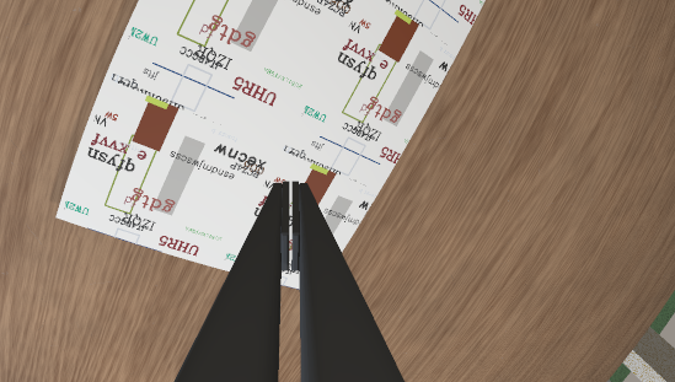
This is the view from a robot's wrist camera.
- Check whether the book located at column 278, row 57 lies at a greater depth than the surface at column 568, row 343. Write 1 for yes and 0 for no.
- 0
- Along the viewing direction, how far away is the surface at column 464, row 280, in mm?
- 349 mm
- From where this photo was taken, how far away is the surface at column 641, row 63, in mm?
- 332 mm
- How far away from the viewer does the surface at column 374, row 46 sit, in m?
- 0.217 m
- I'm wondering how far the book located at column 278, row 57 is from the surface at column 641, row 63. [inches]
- 13.5 in
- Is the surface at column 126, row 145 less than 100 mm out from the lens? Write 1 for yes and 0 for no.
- 0
